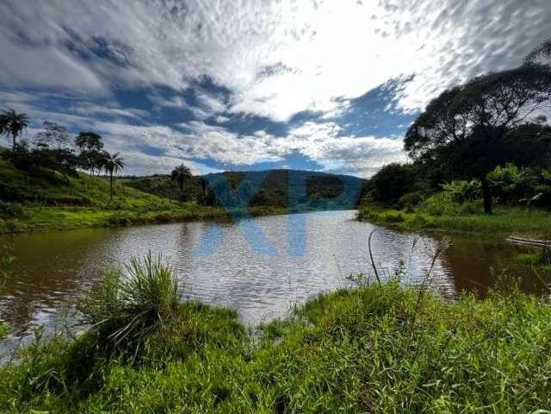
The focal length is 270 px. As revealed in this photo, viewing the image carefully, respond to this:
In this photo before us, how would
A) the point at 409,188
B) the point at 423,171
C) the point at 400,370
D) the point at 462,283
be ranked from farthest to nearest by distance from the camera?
1. the point at 409,188
2. the point at 423,171
3. the point at 462,283
4. the point at 400,370

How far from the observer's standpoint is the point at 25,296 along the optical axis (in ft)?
26.4

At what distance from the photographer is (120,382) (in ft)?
10.8

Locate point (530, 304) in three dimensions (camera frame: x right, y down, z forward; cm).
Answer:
(390, 149, 409)

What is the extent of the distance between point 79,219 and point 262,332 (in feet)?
125

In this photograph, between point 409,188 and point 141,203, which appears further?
point 141,203

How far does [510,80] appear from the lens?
1923 centimetres

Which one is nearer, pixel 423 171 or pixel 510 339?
pixel 510 339

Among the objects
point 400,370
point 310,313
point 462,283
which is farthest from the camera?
point 462,283

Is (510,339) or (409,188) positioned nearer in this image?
(510,339)

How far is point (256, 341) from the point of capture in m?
4.73

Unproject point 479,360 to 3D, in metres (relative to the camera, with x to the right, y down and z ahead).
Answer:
(1.90, 1.42, 2.49)

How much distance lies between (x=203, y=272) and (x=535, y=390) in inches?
393

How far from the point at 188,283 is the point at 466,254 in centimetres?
1157

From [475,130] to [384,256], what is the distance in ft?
55.1

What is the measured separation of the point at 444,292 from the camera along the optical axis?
7.36 m

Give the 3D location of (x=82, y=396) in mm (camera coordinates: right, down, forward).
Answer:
(-2348, 2296, 3256)

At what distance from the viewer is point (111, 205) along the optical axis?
48.4 meters

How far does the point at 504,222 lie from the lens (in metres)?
16.0

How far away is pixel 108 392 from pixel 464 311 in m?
5.13

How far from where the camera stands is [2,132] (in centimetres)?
5028

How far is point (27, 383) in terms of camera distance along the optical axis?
11.1 ft

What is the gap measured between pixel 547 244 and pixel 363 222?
22834 mm
